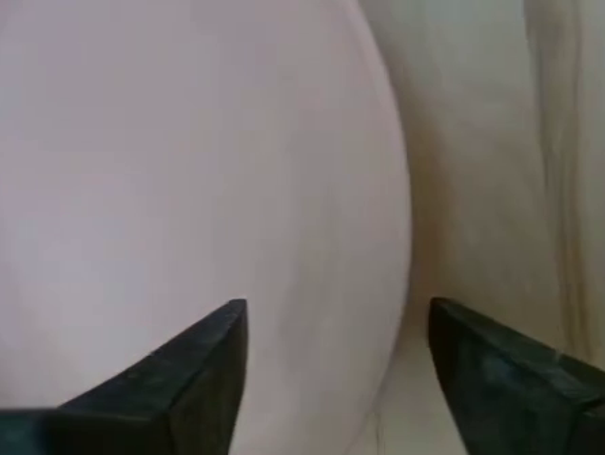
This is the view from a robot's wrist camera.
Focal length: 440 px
| left-right and up-down from the gripper's centerline to the pale plate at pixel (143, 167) (cm) | 6.3 left / 3.1 up |
| lens-to-pale plate distance (cm) | 14.6 |
